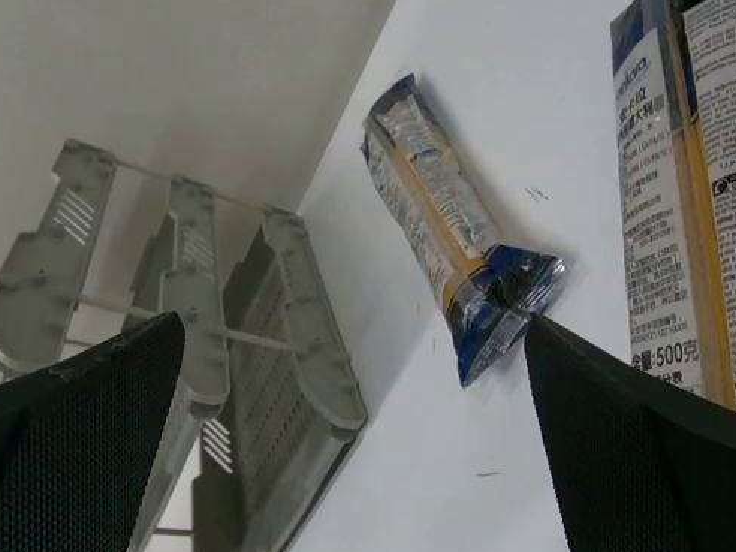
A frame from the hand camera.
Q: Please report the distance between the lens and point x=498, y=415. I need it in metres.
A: 0.321 m
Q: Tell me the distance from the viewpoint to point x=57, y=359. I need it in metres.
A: 0.345 m
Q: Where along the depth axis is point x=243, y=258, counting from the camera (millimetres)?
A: 692 mm
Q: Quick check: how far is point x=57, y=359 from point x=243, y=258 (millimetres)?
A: 355 mm
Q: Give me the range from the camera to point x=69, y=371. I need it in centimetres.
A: 10.5 cm
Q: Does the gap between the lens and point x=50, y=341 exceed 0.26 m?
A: Yes
